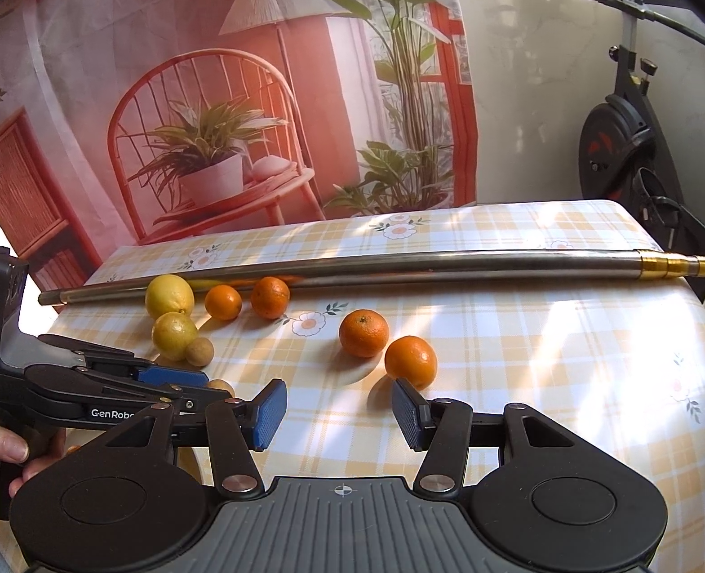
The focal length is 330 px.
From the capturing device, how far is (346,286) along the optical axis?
32.6 centimetres

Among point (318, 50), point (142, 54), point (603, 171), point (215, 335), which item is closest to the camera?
point (215, 335)

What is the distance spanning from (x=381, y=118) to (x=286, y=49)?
282 mm

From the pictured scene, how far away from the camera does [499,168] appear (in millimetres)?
1223

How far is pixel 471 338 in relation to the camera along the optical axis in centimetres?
24.9

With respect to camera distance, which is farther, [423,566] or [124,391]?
[124,391]

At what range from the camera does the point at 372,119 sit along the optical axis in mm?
727

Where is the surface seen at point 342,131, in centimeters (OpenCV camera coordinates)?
(-2.0, -35.8, 71.7)

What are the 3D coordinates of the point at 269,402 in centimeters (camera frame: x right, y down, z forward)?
(-2.7, 3.8, 10.4)

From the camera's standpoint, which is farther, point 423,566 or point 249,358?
point 249,358

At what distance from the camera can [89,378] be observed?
0.143 meters

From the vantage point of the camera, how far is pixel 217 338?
308mm

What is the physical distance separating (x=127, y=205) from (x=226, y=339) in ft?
1.669

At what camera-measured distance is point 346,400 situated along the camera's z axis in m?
0.230

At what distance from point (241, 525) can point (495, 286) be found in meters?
0.287

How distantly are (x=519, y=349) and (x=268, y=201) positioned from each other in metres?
0.628

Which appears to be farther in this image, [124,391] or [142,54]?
[142,54]

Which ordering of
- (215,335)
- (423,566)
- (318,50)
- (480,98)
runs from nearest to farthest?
1. (423,566)
2. (215,335)
3. (318,50)
4. (480,98)

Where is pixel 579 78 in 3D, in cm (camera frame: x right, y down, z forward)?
(87.7, -81.2, 87.8)

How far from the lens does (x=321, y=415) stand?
8.81 inches

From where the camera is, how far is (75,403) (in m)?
0.114

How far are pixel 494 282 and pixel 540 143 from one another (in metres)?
1.186

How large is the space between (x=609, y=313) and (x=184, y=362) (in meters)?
0.397
